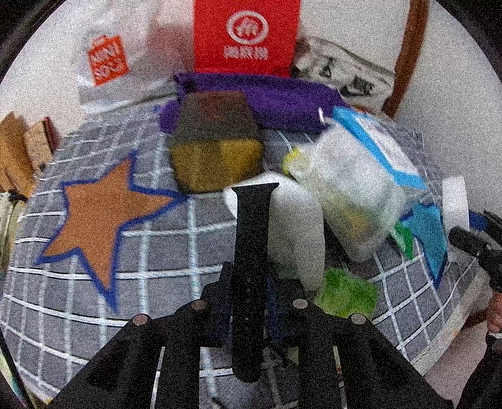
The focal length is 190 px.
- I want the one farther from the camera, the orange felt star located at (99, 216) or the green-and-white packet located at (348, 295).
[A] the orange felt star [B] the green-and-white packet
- [A]
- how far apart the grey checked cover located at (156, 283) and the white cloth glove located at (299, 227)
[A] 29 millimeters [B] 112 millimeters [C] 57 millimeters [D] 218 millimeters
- [B]
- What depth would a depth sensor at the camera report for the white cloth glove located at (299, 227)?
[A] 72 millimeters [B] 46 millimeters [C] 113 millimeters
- [C]
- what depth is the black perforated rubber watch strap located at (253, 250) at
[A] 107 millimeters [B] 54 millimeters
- [A]
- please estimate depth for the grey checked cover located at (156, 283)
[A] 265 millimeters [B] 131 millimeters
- [B]
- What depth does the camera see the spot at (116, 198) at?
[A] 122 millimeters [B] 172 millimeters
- [B]
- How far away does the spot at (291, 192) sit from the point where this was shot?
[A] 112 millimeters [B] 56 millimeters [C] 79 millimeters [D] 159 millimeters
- [A]
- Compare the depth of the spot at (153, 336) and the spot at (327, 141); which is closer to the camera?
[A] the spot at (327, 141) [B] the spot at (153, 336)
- [B]
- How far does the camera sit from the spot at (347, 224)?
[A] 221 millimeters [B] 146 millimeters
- [B]
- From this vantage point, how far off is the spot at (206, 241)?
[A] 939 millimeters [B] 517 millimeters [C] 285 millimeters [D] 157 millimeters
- [D]
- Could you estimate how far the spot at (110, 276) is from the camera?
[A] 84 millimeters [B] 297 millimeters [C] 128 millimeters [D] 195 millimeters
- [C]
